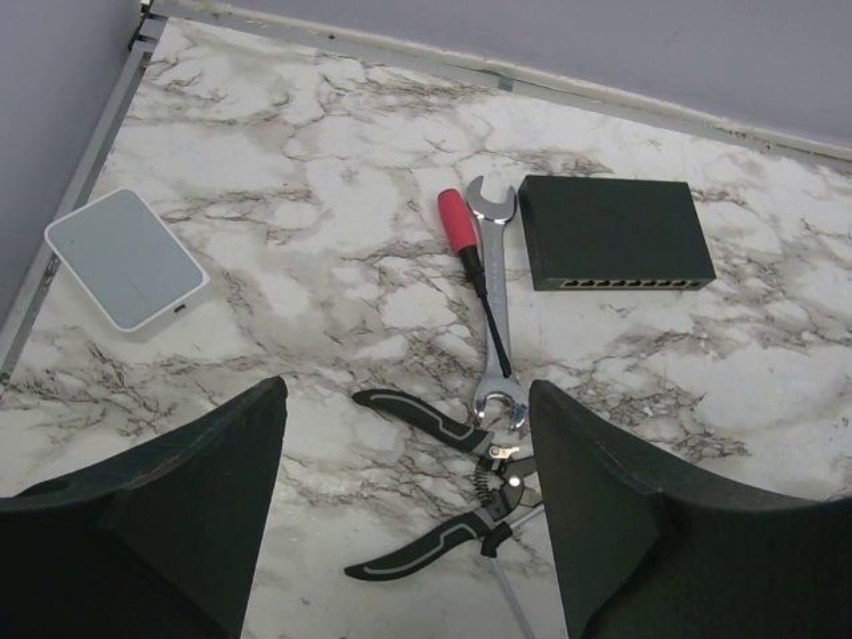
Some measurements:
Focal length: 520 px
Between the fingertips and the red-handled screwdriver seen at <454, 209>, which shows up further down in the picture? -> the fingertips
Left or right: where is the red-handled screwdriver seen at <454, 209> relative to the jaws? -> right
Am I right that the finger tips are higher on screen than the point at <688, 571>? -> yes
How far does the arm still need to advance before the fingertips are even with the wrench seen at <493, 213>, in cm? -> 28.2
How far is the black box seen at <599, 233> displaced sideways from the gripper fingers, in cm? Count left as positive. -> -15.0
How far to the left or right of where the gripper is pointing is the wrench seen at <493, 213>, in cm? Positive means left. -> -6.1
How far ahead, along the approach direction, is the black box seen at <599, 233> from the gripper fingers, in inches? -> 10.3
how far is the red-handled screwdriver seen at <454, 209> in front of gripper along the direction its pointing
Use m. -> 0.272
